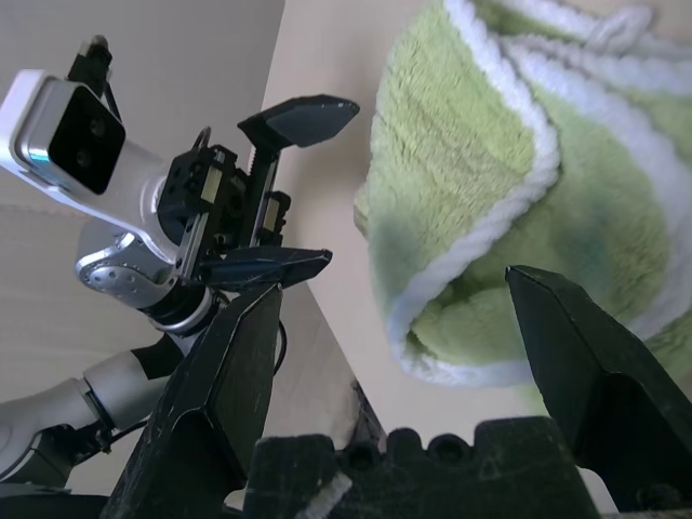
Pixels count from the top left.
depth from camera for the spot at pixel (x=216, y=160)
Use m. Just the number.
0.212
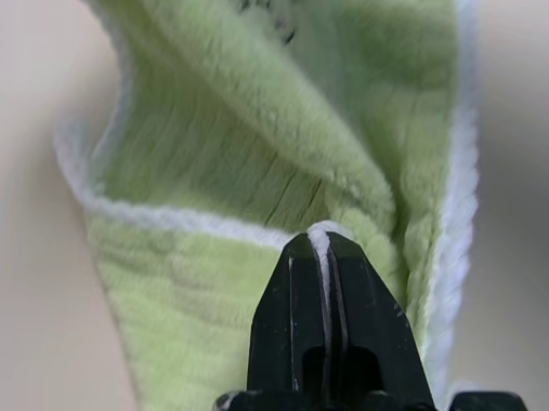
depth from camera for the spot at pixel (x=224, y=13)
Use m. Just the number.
0.146
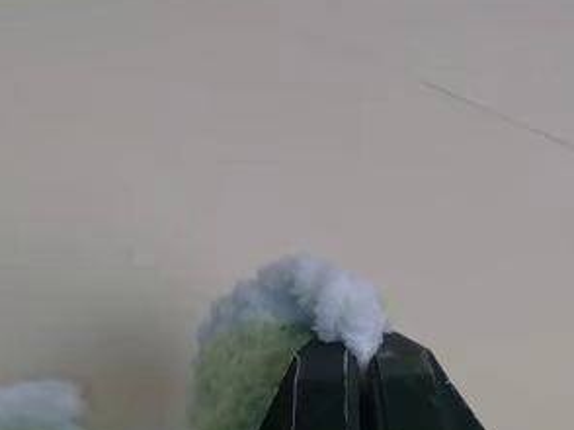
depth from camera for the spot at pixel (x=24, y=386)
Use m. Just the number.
0.266
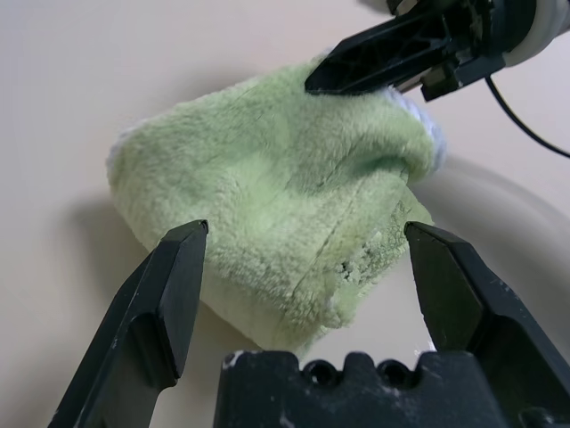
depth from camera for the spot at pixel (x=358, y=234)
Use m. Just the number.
0.156
